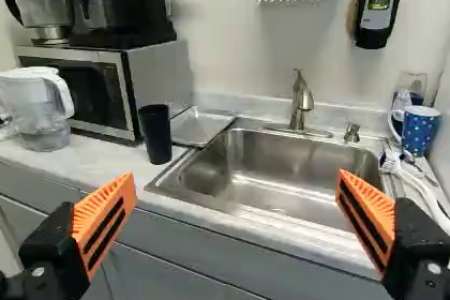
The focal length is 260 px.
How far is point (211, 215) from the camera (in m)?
0.59
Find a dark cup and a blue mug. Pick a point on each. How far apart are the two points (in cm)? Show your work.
Dark cup: at (153, 115), depth: about 74.4 cm
Blue mug: at (420, 124), depth: about 76.1 cm
Difference across the image: about 78.5 cm
Depth difference = 76.1 - 74.4 = 1.7 cm
Total distance = sqrt(difference across the image^2 + depth difference^2) = sqrt(78.5^2 + 1.7^2) = 78.5 cm
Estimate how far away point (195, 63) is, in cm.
117.4
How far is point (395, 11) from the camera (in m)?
0.76
